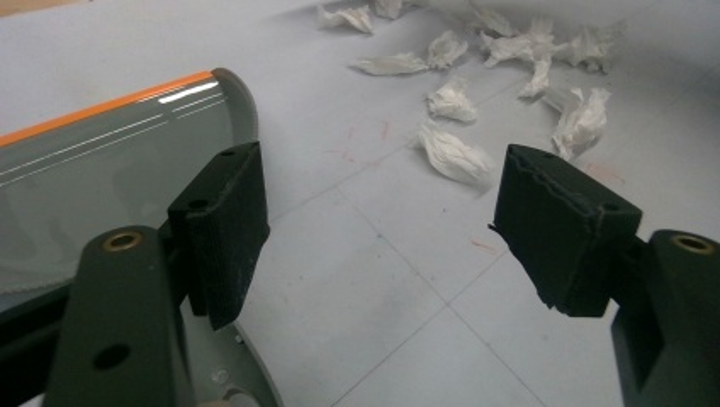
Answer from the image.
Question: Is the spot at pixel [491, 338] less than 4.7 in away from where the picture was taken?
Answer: No

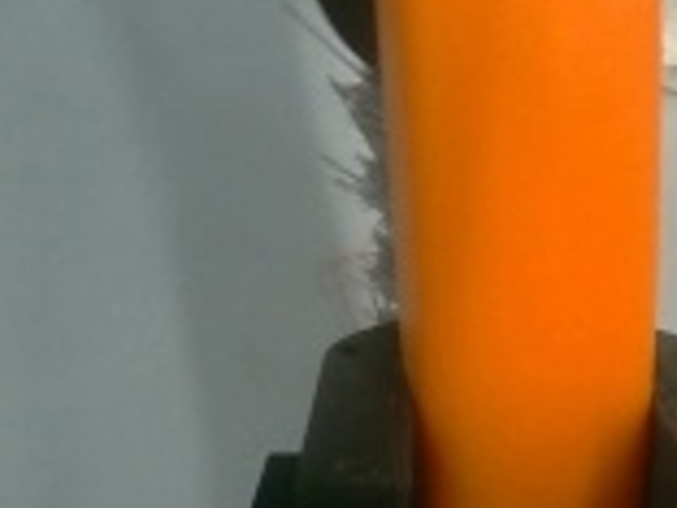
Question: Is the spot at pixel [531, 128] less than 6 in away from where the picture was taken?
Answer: Yes

